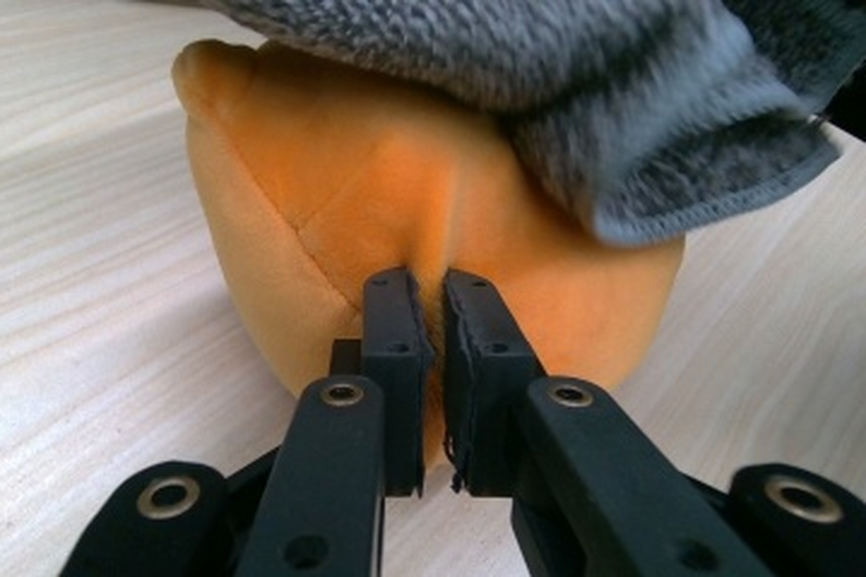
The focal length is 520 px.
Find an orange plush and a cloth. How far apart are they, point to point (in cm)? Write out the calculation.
Orange plush: pixel (364, 179), depth ≈ 10.2 cm
Cloth: pixel (650, 99), depth ≈ 11.1 cm
Gap across the image ≈ 6.4 cm
Depth gap = 11.1 - 10.2 = 0.9 cm
Straight-line distance = √(gap across the image² + depth gap²) = √(6.4² + 0.9²) = 6.5 cm
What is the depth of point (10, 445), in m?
0.144
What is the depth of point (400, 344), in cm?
8.1
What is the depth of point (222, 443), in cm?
15.5
